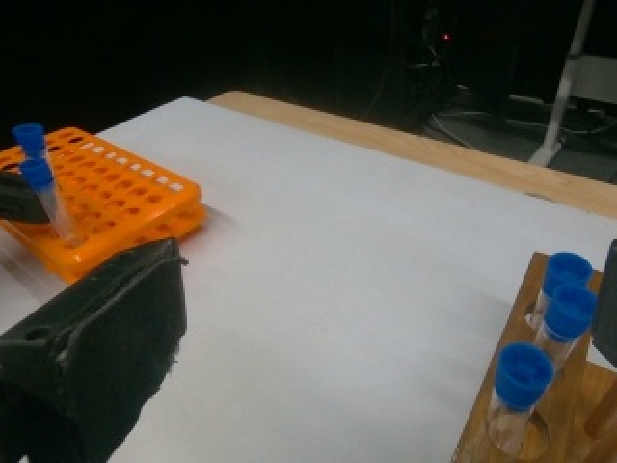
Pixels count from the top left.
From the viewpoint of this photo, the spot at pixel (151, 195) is 14.8 inches away.
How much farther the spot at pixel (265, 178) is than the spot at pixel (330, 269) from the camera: 4.8 inches.
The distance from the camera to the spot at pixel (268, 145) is 21.0 inches.
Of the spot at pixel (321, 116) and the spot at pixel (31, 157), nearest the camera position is the spot at pixel (31, 157).
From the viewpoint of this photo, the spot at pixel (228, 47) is 60.7 inches away.
